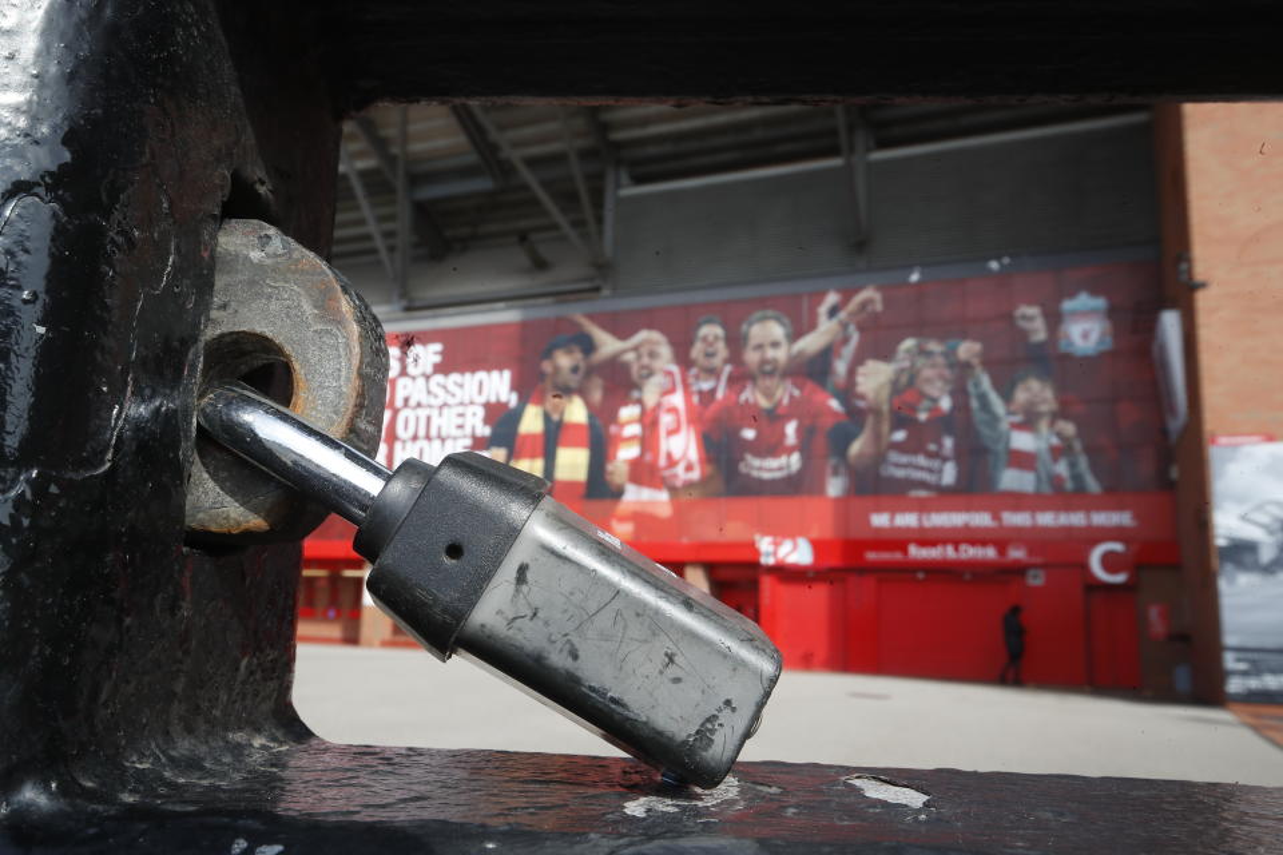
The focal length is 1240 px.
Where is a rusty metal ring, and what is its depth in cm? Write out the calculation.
Pixel: (286, 365)
Edge pixels: (257, 541), (300, 247)
Size in the image = √((300 − 257)² + (541 − 247)²) = 297 px
Physical size ≈ 6.1 cm
Distance from the camera = focal length × physical size ÷ size in the image = 1240 × 6.1 ÷ 297 = 25.5 cm
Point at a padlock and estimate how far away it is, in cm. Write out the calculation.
Pixel: (531, 589)
Edge pixels: (206, 397), (755, 726)
Size in the image = √((755 − 206)² + (726 − 397)²) = 640 px
Physical size ≈ 12.7 cm
Distance from the camera = focal length × physical size ÷ size in the image = 1240 × 12.7 ÷ 640 = 24.6 cm
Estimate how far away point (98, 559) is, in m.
0.246
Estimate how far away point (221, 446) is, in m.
0.253
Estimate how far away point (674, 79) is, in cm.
27.0
